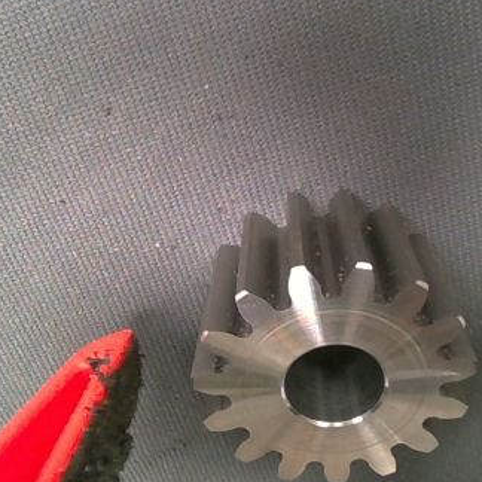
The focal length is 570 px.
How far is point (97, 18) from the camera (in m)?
0.08
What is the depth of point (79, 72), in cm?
8.7
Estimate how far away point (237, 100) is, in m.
0.09
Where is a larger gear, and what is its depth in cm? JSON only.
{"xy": [311, 384], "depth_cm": 9.3}
